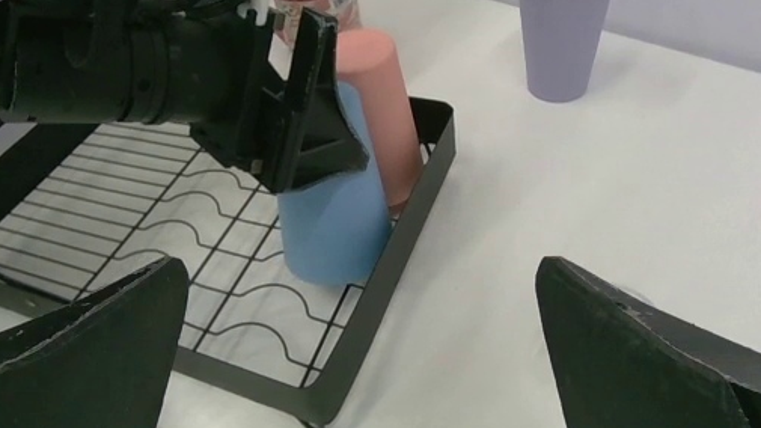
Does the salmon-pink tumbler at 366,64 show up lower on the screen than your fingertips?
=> no
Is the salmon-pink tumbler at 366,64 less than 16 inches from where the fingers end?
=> yes
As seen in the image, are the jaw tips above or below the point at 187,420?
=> above
